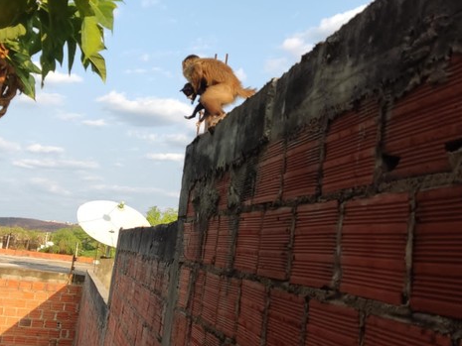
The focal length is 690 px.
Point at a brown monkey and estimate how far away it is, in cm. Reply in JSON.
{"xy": [212, 86], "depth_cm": 361.6}
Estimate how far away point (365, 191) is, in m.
2.066
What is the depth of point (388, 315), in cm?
194.7
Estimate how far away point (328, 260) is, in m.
2.154
